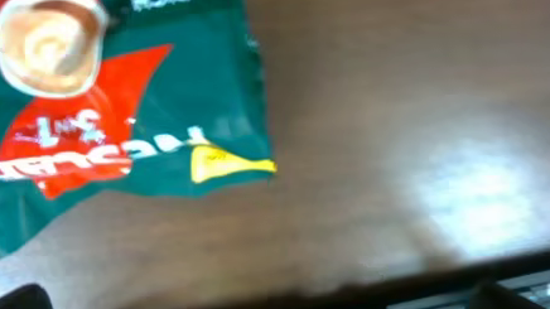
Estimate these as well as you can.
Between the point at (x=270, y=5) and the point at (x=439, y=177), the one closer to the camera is the point at (x=270, y=5).
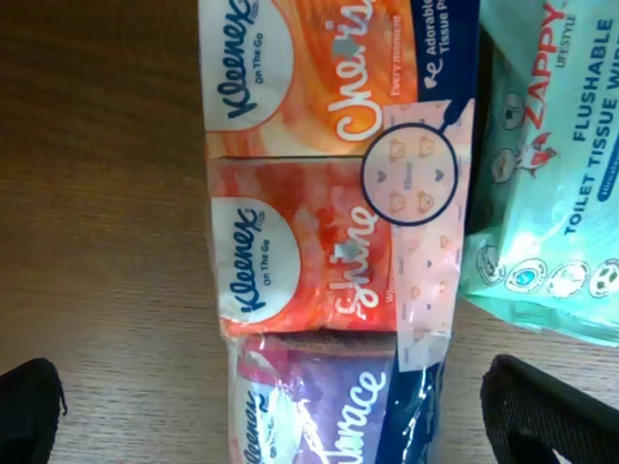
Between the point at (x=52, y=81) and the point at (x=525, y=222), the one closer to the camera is the point at (x=525, y=222).
